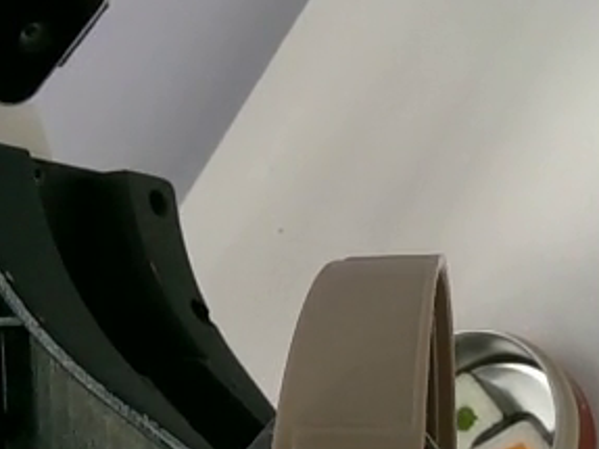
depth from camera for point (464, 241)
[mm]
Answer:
535 mm
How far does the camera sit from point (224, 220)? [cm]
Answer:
69.9 cm
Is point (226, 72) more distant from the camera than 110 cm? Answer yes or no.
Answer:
No
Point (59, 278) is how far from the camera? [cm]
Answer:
17.6 cm
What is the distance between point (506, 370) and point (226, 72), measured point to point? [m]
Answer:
0.469 m
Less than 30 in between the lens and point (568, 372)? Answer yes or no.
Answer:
Yes
